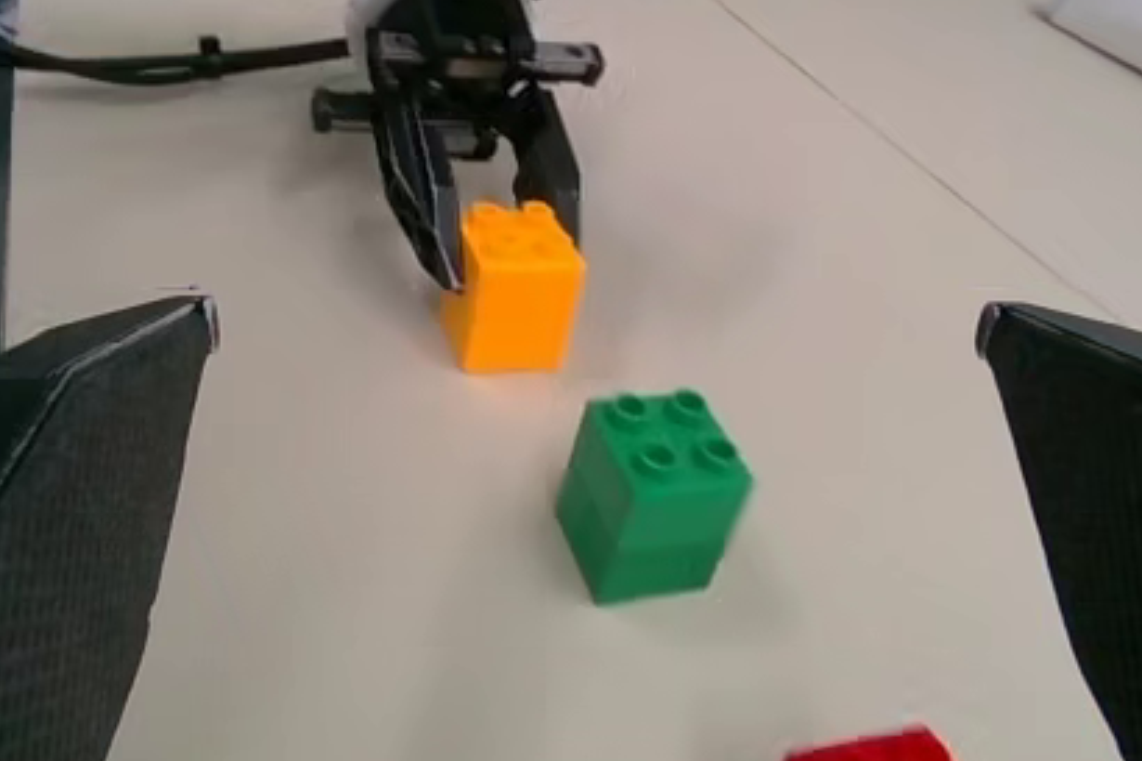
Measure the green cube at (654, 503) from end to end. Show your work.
Actual size ≈ 4.6 cm
Edge pixels: (638, 397), (669, 593)
Size in the image = √((669 − 638)² + (593 − 397)²) = 198 px
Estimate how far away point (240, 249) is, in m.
0.345
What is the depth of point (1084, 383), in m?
0.084
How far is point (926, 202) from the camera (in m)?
0.477
